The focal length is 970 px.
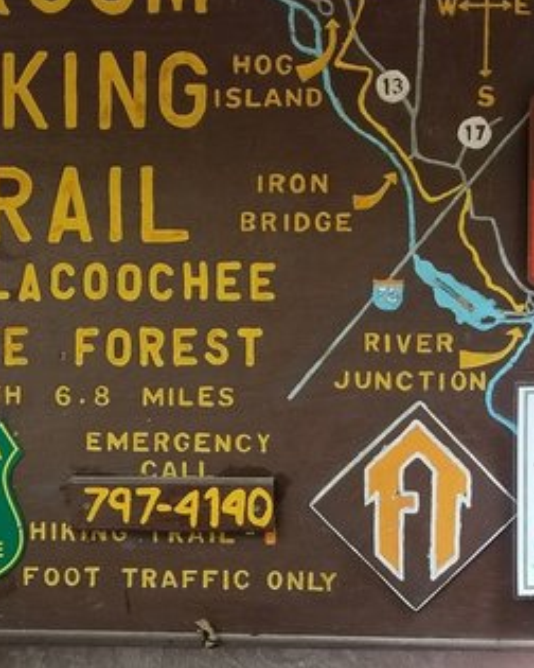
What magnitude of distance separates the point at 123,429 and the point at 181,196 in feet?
1.68

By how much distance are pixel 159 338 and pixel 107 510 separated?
387 millimetres

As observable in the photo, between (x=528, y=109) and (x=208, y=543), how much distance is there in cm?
114

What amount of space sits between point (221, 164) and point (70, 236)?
35cm

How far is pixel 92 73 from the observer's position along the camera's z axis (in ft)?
6.68

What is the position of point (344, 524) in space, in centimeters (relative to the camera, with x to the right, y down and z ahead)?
(16, 41, 209)

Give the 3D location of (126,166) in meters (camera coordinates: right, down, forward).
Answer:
(-0.30, -0.35, 2.04)

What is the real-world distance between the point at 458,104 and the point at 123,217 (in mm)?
741

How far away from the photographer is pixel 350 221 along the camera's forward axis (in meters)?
2.06

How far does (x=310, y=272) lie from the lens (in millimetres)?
2066

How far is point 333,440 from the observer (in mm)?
2082

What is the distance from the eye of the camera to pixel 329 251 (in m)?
2.06

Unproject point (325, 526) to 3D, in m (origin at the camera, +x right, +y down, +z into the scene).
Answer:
(0.12, 0.41, 2.09)

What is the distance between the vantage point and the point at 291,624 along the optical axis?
2091mm

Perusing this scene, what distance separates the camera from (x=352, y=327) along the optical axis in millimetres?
2074

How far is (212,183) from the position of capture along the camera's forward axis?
205 cm

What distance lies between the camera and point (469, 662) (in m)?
2.04

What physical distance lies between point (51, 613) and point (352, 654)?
2.13 ft
